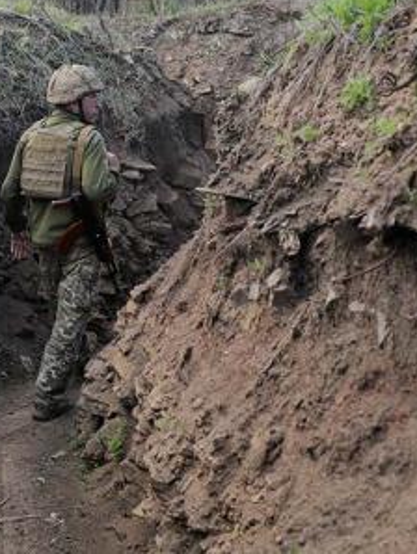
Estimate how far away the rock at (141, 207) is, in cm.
1112.5
